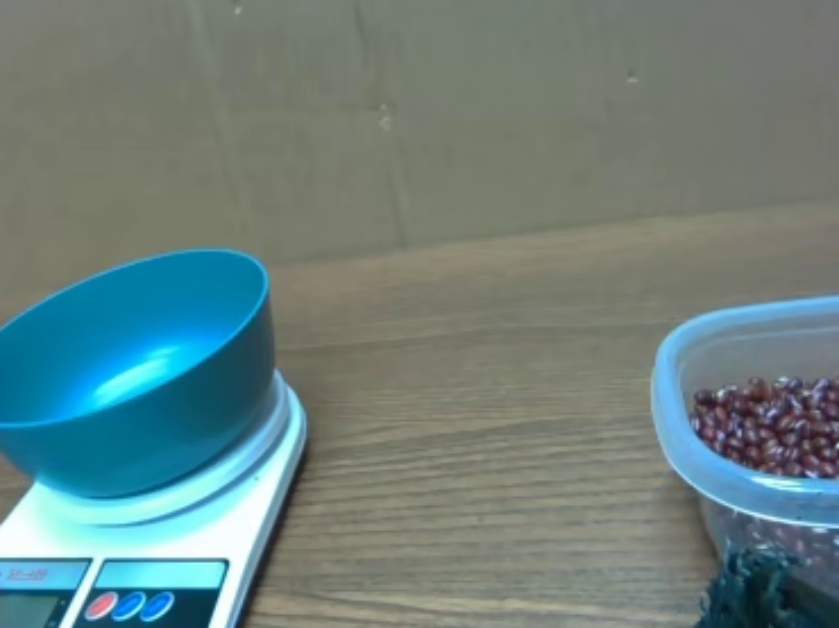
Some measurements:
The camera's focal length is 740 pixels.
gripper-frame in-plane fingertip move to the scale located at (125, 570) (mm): 108 left; 178 down
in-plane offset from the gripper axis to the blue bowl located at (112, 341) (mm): 154 left; 133 down
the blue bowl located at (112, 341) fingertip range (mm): 397
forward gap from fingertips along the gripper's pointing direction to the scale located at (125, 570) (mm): 191
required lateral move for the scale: left
